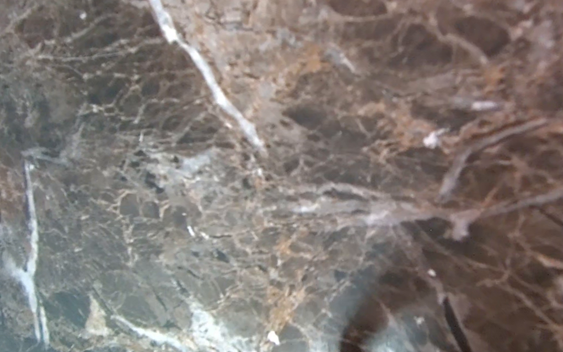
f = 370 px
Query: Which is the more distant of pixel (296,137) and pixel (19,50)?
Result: pixel (19,50)
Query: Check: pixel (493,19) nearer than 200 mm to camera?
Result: yes
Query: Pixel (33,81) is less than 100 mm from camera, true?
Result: no
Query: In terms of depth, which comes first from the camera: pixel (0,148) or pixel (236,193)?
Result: pixel (236,193)
